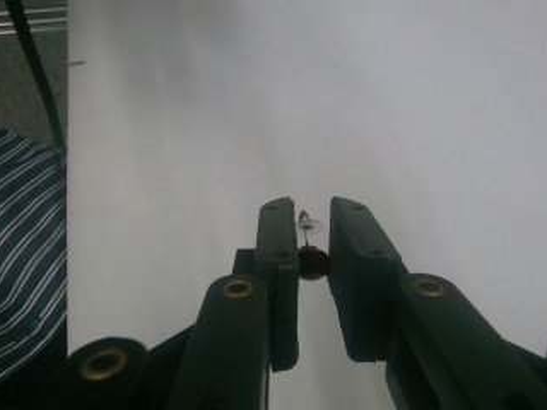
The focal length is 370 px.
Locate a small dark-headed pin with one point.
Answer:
[311,255]

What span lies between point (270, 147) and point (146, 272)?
0.087 meters

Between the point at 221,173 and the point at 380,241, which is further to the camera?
the point at 221,173

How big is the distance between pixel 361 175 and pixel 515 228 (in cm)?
8.3

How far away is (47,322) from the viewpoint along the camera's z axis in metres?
0.201

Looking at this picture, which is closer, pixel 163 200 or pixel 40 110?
pixel 163 200

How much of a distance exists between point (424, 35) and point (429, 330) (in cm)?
22.8

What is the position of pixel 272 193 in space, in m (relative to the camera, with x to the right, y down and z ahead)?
(0.000, -0.006, 0.185)

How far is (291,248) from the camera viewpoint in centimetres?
8.2

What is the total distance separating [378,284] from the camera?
0.075 m

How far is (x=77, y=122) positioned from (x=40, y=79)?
0.784 feet

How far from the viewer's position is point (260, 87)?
8.15 inches

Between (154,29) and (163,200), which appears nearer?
(163,200)

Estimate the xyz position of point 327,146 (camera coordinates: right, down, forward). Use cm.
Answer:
(2.9, -3.1, 19.8)

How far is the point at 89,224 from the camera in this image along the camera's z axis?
0.170 metres

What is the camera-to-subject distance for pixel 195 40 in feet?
0.705

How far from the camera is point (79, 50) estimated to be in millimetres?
204

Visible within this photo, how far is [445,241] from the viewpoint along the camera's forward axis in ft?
0.601
